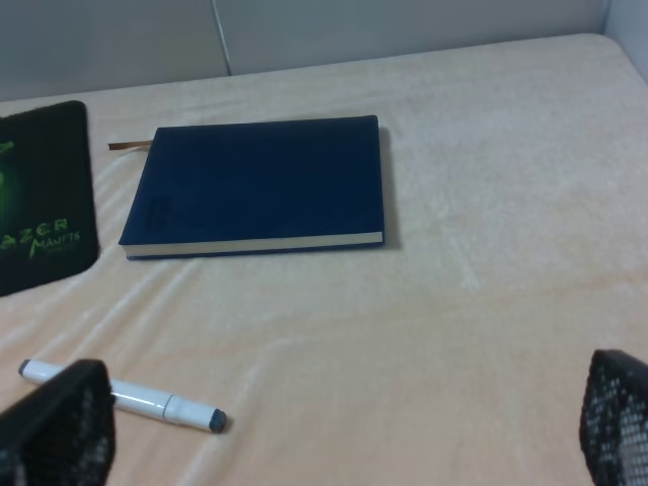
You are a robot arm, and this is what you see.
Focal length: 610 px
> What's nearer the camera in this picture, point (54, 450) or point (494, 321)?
point (54, 450)
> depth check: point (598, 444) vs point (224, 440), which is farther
point (224, 440)
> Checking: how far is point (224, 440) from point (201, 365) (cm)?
around 6.0 cm
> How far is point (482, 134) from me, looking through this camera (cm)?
around 57.3 cm
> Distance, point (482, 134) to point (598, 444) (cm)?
around 48.6 cm
